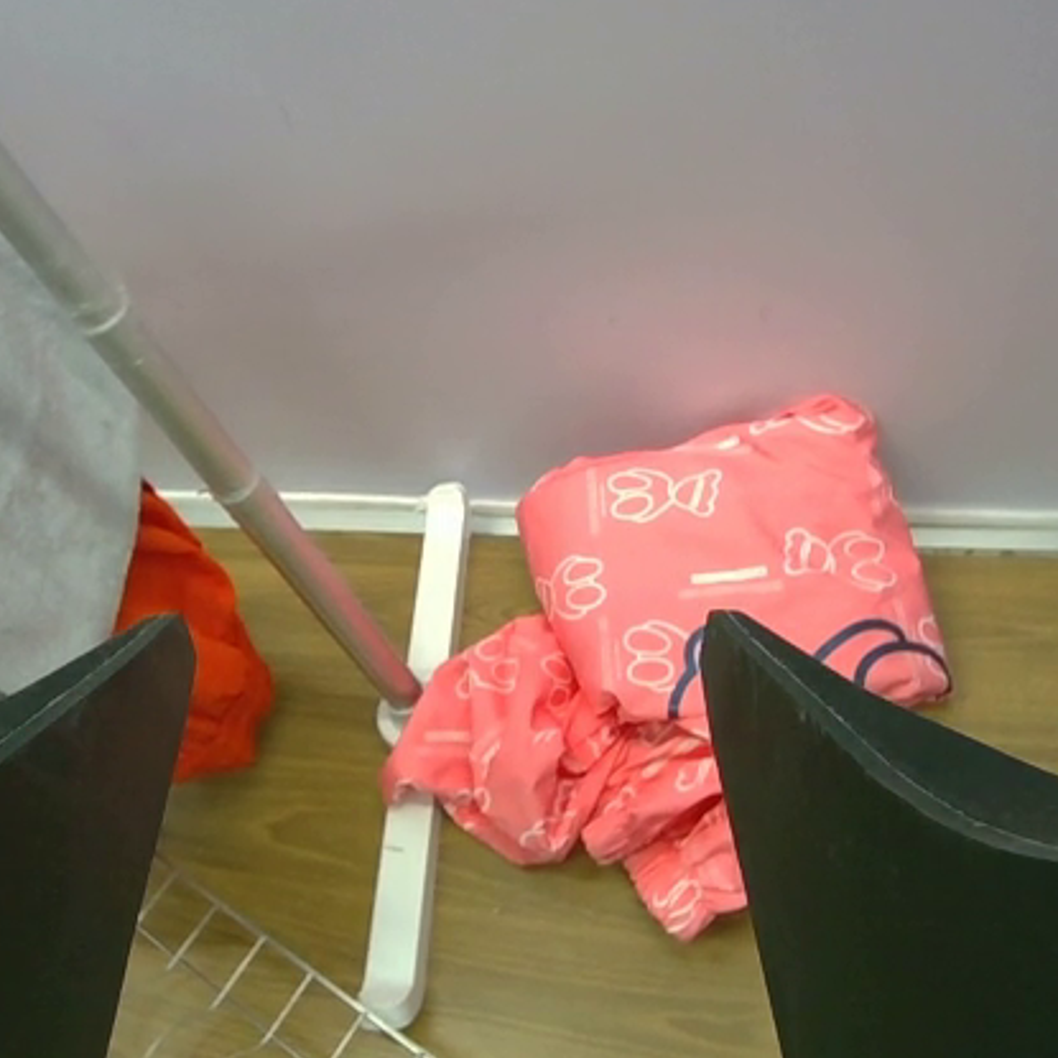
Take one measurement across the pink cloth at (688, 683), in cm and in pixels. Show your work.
True size ≈ 30.7 cm
Edge pixels: (597, 859), (837, 397)
Apparent size = √((837 − 597)² + (859 − 397)²) = 521 px
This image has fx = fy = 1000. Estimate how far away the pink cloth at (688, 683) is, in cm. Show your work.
Depth = focal length × true size ÷ apparent size = 1000 × 30.7 ÷ 521 = 58.9 cm
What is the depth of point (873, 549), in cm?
57.7
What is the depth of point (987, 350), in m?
0.558
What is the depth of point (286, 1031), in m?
0.562
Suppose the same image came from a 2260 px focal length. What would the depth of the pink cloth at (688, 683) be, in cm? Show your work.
Depth = focal length × true size ÷ apparent size = 2260 × 30.7 ÷ 521 = 133.2 cm
